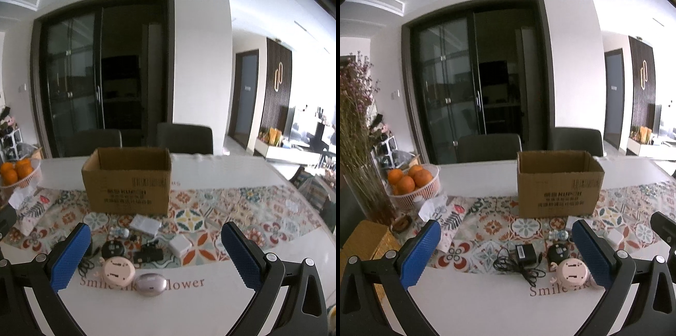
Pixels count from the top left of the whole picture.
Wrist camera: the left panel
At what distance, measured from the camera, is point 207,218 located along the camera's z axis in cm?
45.2

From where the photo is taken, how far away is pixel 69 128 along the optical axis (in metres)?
1.56

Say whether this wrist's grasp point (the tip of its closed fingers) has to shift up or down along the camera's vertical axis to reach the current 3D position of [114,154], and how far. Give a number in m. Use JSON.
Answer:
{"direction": "up", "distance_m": 0.090}

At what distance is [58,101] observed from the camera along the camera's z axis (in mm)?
1377

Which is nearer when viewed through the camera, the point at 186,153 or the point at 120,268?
the point at 120,268

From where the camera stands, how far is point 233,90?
3294 mm

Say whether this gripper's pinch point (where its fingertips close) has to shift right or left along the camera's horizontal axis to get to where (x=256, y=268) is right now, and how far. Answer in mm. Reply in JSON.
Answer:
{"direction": "right", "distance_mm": 55}

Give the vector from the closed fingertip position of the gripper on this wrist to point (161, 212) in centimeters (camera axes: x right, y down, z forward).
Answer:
(-0.8, 8.0, 31.4)

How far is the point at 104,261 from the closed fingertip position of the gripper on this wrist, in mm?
253

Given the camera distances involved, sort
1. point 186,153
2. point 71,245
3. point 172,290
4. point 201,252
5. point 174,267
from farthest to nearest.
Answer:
point 186,153 → point 201,252 → point 174,267 → point 172,290 → point 71,245

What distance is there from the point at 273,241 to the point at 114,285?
1.452 feet

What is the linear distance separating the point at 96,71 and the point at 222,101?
4.365 feet

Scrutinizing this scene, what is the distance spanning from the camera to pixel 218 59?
4.200 feet

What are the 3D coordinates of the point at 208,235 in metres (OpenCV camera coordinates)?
(0.112, 0.181, 0.394)

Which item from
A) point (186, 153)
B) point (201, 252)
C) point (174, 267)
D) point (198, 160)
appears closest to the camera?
point (174, 267)

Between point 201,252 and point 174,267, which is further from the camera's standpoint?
point 201,252

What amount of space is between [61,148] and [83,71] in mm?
994

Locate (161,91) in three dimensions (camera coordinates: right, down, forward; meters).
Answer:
(-0.054, -0.833, 1.601)

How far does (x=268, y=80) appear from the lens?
2.04m

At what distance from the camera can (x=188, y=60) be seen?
1.27 metres

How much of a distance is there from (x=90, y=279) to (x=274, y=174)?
89.2 centimetres

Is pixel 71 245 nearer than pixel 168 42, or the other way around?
pixel 71 245

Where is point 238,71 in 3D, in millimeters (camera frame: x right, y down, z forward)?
(1738, -2309, 3053)

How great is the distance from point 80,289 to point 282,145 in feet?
10.26

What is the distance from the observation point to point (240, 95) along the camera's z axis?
3352 millimetres

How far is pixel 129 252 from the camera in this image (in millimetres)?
337

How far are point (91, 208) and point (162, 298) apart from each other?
32.4 cm
